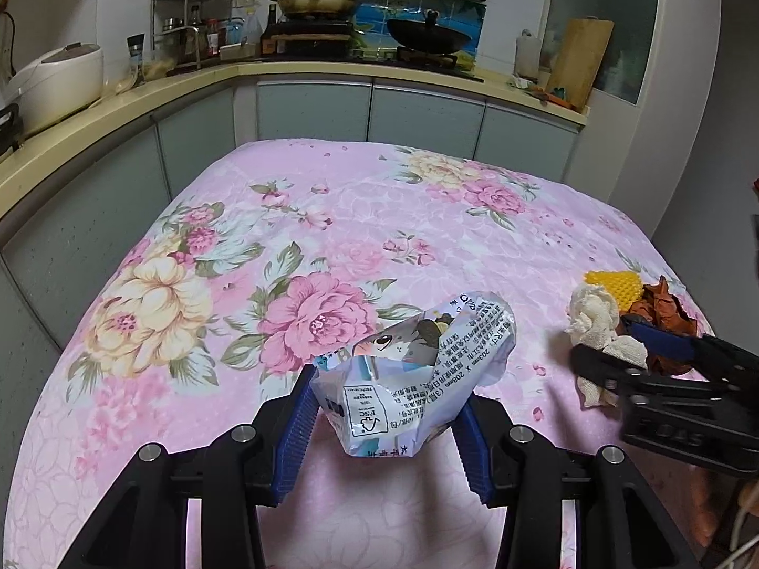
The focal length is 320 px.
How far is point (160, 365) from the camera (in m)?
0.16
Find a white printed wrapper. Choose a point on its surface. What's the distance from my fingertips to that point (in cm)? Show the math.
Where the fingertips would meet: pixel (378, 378), depth ≈ 13.1 cm
White printed wrapper: pixel (389, 391), depth ≈ 9.0 cm
Forward = object depth - fingertip depth = 9.0 - 13.1 = -4.1 cm
Right of the fingertips ≈ 0.3 cm
Down from the fingertips ≈ -0.7 cm
Straight-line distance = √(forward² + right² + down²) = √((-4.1)² + 0.3² + (-0.7)²) = 4.2 cm
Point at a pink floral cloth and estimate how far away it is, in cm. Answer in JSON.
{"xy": [295, 247], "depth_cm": 24.4}
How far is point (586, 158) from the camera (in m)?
0.88
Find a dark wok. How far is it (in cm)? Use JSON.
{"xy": [424, 36], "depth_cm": 83.5}
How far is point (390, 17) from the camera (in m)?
1.04
